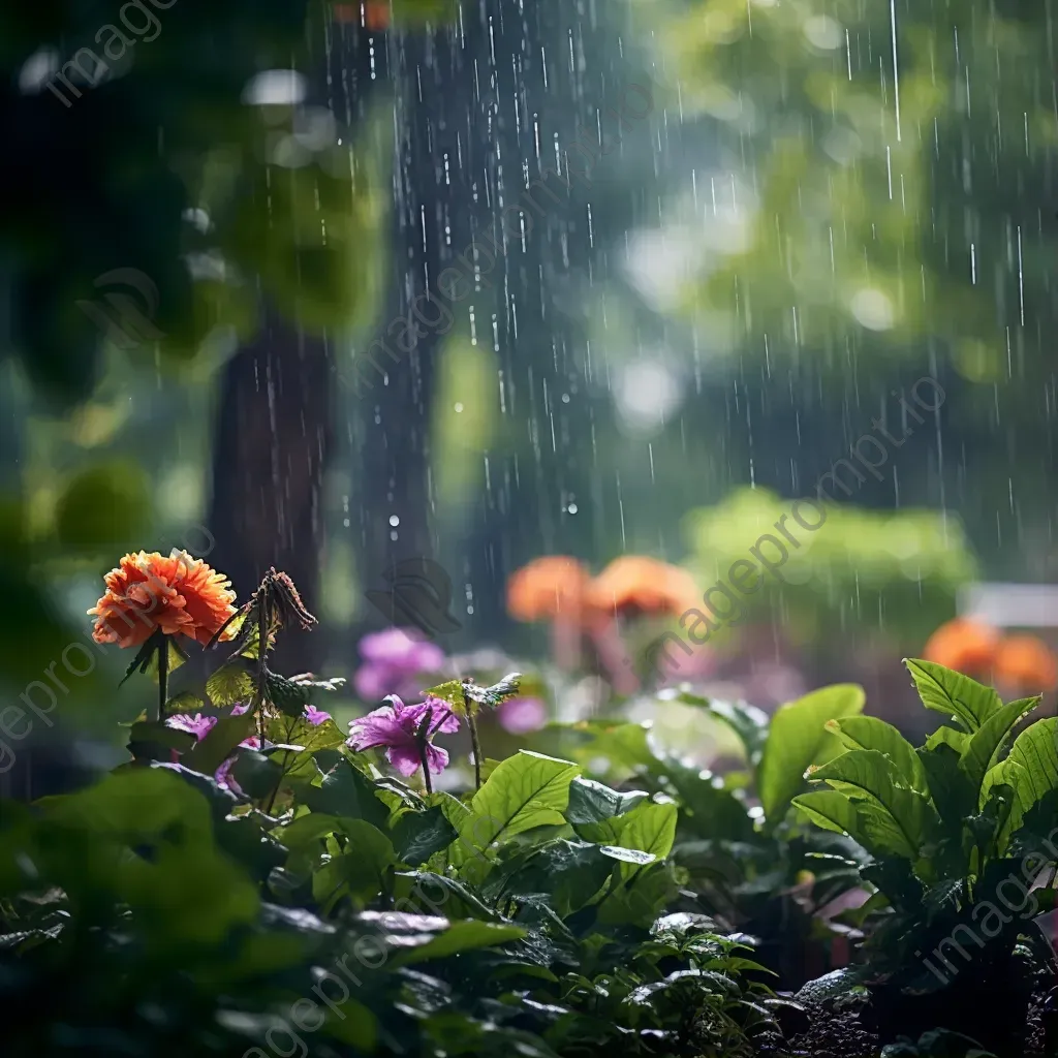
which farther pixel x=42, y=591 vs the orange flower seen at x=162, y=600 - The orange flower seen at x=162, y=600.
the green stem seen at x=262, y=662 camera depth - 88.3cm.
closer one (pixel x=30, y=182, pixel x=1000, y=795) - Pixel x=30, y=182.
pixel x=266, y=211 distance from lens - 71.9cm.
spatial distance the orange flower seen at x=162, y=600 to the green stem seen at x=262, y=662 - 6.1cm.
